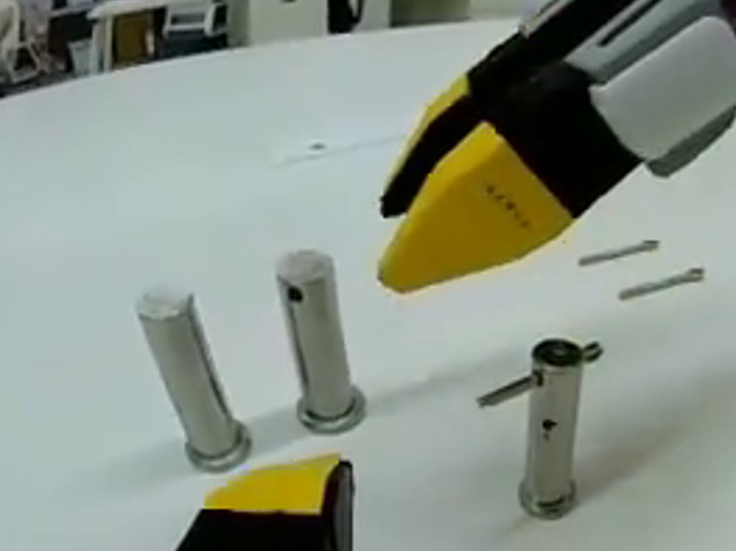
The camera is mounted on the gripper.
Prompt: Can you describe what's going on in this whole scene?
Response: Three metal pins stand on a white table, and the one on the right has a thin cotter pin pushed through a hole near its top. Two more cotter pins lie loose behind it. Black and yellow gripper parts show at the upper right and the bottom, with a blurry room in the background.

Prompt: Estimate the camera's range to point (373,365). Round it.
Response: It's about 10 inches away.

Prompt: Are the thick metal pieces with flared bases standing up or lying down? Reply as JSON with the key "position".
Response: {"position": "standing up"}

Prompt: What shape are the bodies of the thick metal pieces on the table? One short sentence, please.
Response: They are cylindrical.

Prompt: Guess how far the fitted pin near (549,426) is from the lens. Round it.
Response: About 6 inches from the camera.

